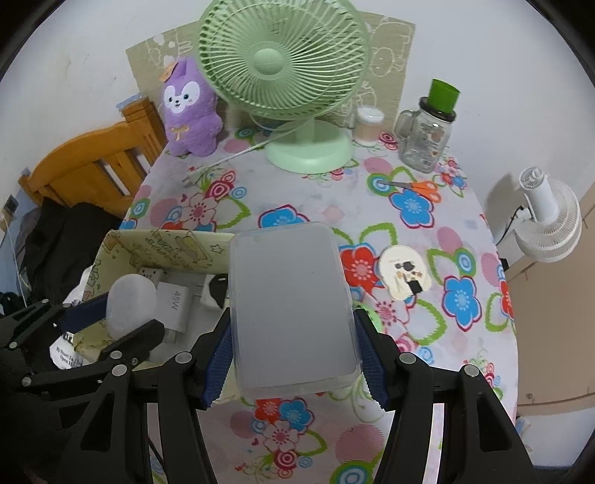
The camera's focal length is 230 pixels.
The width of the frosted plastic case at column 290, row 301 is 5.6 cm.
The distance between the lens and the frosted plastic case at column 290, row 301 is 10.2 cm.
